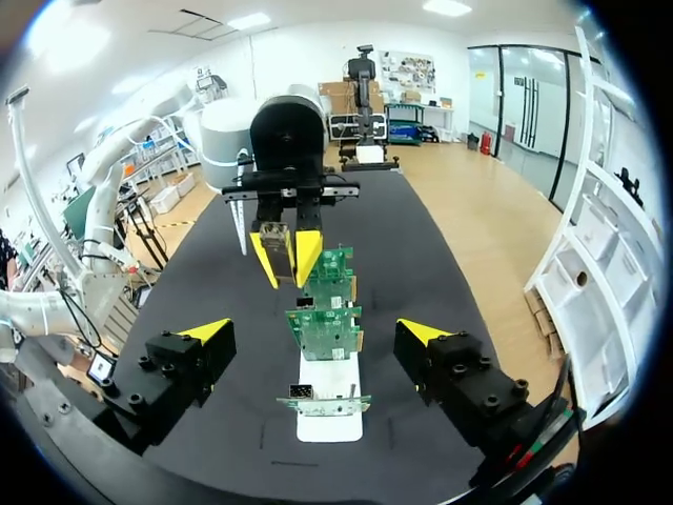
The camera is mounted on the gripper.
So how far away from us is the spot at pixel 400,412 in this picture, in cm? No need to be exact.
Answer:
Its depth is about 21 cm.
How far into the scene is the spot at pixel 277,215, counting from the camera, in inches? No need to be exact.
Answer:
About 8 in.
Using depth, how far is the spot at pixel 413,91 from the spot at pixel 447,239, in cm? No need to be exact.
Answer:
Somewhere around 318 cm.
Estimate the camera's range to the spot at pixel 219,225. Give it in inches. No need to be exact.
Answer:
The camera is 23 in from the spot at pixel 219,225.
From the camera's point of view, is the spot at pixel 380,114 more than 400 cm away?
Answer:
no
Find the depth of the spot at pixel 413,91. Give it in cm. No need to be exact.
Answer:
Maybe 301 cm.
